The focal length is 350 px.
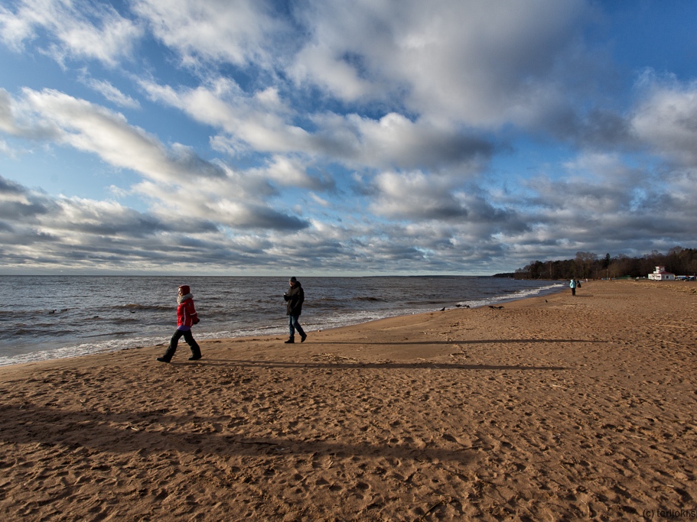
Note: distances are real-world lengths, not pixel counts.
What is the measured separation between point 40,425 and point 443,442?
5978 millimetres

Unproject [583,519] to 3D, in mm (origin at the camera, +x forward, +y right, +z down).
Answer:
(3313, 2256, 2488)

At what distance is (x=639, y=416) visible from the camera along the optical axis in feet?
18.2

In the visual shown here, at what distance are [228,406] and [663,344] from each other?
42.9ft

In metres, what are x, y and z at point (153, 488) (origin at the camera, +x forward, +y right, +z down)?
(3.79, -2.11, 2.48)

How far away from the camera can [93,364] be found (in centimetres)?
920

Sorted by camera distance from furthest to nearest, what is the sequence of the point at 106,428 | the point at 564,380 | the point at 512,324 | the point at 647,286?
the point at 647,286, the point at 512,324, the point at 564,380, the point at 106,428

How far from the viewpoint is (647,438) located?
4.83m

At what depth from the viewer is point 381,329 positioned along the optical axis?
16554 mm

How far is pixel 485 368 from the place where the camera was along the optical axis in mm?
8558

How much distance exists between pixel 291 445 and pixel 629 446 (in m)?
4.53

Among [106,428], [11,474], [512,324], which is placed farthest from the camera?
[512,324]

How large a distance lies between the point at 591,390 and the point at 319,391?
5.38 meters

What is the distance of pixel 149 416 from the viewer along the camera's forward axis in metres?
5.69

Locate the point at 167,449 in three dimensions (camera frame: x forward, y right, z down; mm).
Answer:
(4633, -2384, 2502)

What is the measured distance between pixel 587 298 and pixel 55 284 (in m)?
99.9

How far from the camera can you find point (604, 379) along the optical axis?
24.7ft

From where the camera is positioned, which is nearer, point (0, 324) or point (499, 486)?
point (499, 486)

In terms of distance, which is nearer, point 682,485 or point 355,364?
point 682,485

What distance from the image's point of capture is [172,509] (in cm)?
345

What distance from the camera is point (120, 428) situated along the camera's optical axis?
5.24 meters

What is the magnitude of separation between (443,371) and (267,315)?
60.3 ft

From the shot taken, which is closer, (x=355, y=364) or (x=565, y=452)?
(x=565, y=452)
